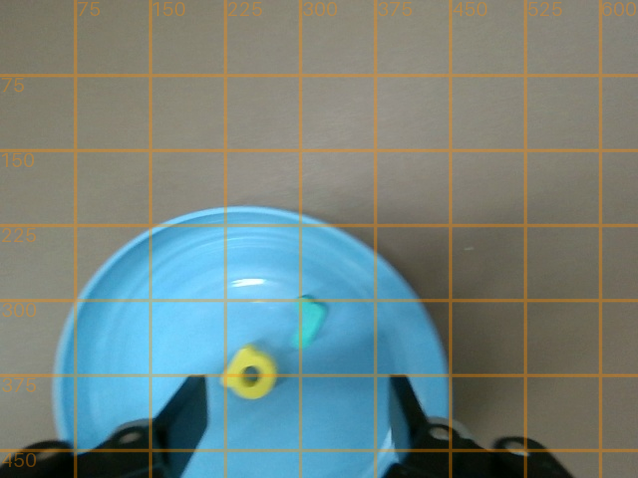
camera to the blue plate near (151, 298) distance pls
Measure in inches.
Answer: Roughly 8.1 inches.
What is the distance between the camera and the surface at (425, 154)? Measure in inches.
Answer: Its depth is about 7.8 inches.
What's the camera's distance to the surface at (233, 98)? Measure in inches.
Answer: The surface at (233, 98) sits about 8.0 inches away.
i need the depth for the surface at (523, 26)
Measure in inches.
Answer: The surface at (523, 26) sits about 7.5 inches away.
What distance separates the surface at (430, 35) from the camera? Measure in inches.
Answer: Close to 7.6 inches.
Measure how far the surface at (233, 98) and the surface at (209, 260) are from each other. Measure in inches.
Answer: The distance is about 3.4 inches.
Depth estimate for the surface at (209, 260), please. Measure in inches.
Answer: 8.0 inches from the camera.
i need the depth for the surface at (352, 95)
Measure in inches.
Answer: It's about 7.8 inches away.
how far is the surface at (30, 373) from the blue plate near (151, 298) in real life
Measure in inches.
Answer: 3.6 inches
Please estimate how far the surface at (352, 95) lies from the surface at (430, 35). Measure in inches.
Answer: It's about 1.9 inches.
